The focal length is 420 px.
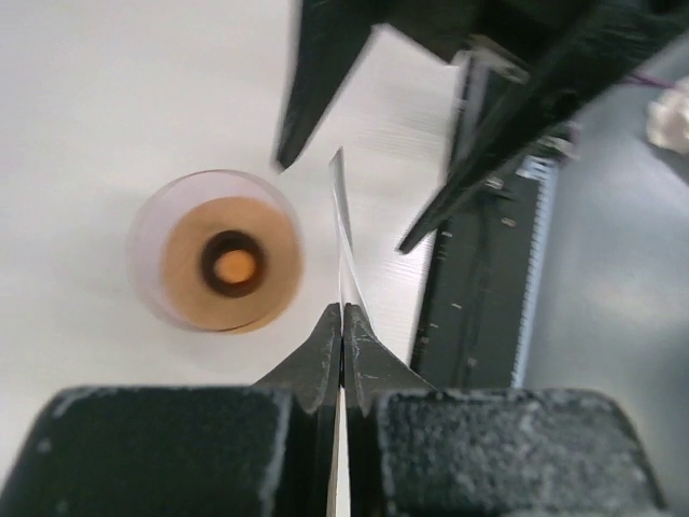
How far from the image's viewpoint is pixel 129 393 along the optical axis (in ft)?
0.12

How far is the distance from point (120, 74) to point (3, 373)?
37.3 centimetres

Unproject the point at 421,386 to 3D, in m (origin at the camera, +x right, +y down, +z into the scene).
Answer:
(0.014, 0.024, 0.081)

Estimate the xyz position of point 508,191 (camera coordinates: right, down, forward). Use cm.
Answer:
(20.9, -9.2, 54.6)

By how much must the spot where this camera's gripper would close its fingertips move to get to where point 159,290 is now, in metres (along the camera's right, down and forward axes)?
(-0.143, 0.004, 0.172)

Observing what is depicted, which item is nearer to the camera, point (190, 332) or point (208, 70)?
point (190, 332)

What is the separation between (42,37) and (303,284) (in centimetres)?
45.1

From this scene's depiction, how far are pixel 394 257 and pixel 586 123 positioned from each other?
339 mm

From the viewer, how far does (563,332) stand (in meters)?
0.53

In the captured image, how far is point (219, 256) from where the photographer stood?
0.38 m

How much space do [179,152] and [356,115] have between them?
229mm

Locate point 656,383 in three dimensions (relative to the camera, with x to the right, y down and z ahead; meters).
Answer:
(0.390, 0.155, 0.528)

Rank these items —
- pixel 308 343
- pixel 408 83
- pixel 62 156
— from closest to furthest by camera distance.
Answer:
pixel 308 343
pixel 62 156
pixel 408 83

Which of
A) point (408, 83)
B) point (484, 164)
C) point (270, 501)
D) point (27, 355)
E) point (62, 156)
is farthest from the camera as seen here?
point (408, 83)

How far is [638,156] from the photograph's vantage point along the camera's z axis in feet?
1.91

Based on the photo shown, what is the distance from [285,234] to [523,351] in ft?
1.11

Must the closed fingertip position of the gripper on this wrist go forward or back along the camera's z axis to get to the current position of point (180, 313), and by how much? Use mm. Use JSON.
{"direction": "forward", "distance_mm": 180}

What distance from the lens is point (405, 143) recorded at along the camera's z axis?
21.66 inches

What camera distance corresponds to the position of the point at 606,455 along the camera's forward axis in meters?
0.03

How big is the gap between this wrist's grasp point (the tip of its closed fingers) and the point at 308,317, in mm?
355

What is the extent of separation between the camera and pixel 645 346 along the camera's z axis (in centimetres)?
53.5

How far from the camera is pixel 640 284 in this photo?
54.9 centimetres

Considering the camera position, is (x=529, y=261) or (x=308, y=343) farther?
(x=529, y=261)

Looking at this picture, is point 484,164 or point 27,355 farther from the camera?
point 27,355

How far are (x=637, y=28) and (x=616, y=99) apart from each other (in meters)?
0.60

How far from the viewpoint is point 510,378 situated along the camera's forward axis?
1.672ft

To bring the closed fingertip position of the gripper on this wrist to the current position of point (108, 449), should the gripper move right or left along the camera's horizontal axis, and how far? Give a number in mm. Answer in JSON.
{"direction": "left", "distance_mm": 16}
